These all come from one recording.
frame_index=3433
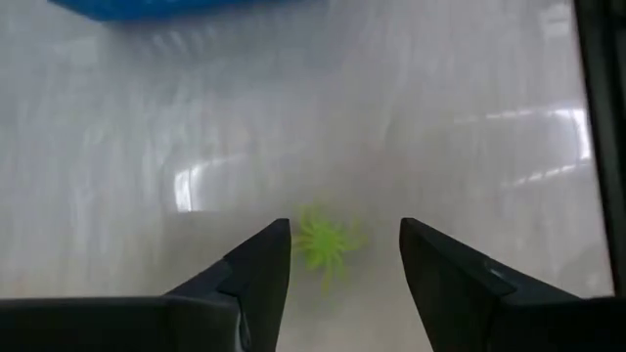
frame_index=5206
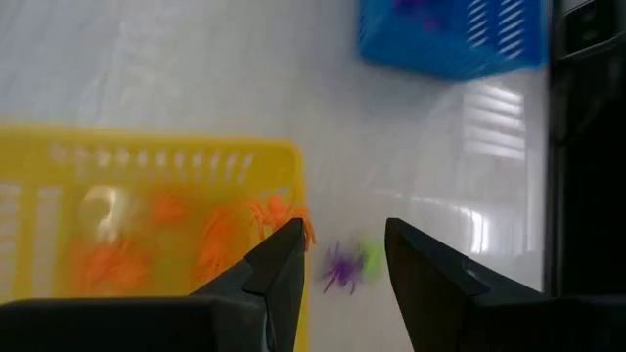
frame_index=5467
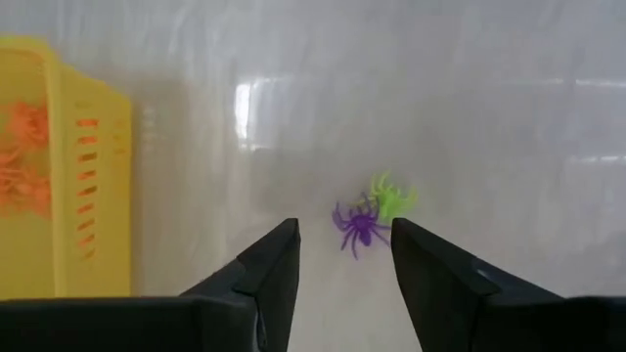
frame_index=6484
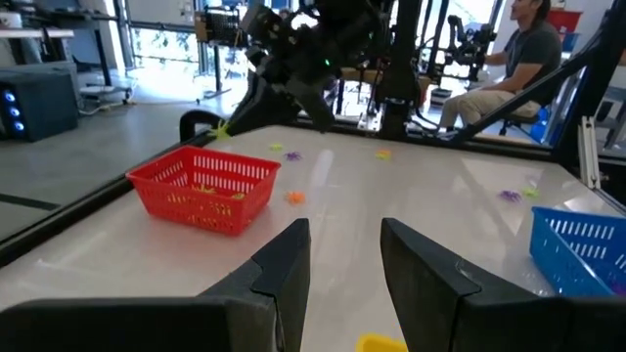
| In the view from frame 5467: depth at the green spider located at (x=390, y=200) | 15.2cm. |
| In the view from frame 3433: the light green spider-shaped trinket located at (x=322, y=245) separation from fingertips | 1.0cm. |
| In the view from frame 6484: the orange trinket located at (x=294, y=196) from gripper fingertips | 34.3cm. |
